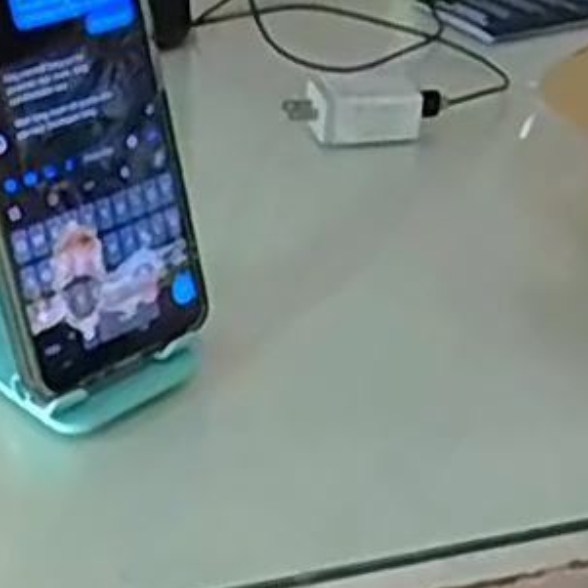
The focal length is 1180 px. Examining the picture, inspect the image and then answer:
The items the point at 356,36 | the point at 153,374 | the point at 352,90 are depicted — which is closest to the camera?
the point at 153,374

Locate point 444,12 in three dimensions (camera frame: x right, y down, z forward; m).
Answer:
(0.104, -0.194, 0.818)

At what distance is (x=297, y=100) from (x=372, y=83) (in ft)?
0.136

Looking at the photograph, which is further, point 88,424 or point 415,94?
point 415,94

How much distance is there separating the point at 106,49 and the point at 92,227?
0.200ft

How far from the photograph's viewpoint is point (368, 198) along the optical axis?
2.200ft

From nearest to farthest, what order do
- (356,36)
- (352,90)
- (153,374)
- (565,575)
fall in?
(565,575), (153,374), (352,90), (356,36)

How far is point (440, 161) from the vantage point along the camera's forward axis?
0.651m

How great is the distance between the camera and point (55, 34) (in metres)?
0.387

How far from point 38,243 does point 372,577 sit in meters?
0.154

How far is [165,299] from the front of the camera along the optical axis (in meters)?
0.436

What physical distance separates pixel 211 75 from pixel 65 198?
0.370 metres

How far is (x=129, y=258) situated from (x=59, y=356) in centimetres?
4.3

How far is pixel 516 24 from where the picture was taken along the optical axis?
2.623ft

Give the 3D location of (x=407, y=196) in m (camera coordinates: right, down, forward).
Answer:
(0.063, -0.054, 0.660)

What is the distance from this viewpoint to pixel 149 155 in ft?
1.378

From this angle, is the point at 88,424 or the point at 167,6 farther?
the point at 167,6

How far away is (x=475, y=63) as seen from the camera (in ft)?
2.444

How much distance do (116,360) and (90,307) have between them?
24 mm

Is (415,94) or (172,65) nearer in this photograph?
(415,94)

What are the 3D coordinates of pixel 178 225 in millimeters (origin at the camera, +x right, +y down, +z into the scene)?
(-42, -25, 433)

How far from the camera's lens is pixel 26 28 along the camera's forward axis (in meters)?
0.378

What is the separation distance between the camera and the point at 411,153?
2.103 feet
